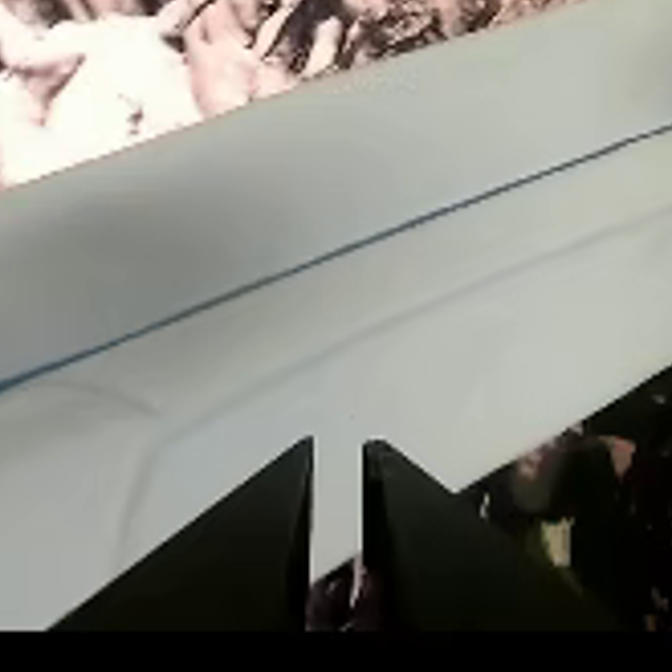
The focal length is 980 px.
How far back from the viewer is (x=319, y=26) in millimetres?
395

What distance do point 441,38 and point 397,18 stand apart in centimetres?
2.4

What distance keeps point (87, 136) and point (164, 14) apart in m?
0.057

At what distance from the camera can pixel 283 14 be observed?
0.387 metres

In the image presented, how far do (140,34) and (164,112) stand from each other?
2.9cm

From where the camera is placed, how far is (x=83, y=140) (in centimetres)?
34.7

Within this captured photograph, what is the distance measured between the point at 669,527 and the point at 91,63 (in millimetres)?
359

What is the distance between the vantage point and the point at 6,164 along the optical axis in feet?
1.095

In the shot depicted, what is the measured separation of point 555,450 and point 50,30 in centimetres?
28.8

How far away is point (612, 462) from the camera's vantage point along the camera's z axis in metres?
0.482

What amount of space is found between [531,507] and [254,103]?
22.8cm

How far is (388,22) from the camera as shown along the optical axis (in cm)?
41.2

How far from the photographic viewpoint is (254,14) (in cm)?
38.1

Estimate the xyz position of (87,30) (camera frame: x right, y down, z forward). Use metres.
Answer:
(-0.089, -0.110, 0.348)

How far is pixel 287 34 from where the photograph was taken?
38.8cm

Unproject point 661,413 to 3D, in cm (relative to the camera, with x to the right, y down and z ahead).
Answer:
(16.4, 3.9, 49.6)

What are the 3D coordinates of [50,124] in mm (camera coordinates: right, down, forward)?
(-101, -75, 342)

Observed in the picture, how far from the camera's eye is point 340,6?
0.400 metres
